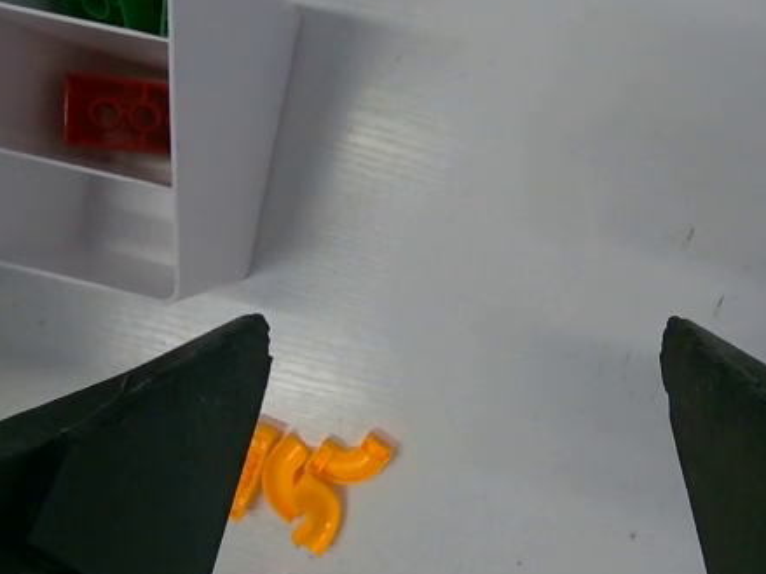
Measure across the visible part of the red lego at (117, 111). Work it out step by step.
Physical span ≈ 3.1 cm
Edges: (115, 150), (119, 79)
Span in the image = √((119 − 115)² + (150 − 79)²) = 71 px
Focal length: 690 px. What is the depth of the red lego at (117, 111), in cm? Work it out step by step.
Distance from the camera = focal length × physical span / span in the image = 690 × 3.1 / 71 = 30.1 cm
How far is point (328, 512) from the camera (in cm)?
34.2
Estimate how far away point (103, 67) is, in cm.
31.1
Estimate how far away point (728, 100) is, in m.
0.327
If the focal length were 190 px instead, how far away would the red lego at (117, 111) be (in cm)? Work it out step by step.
Distance from the camera = focal length × physical span / span in the image = 190 × 3.1 / 71 = 8.3 cm
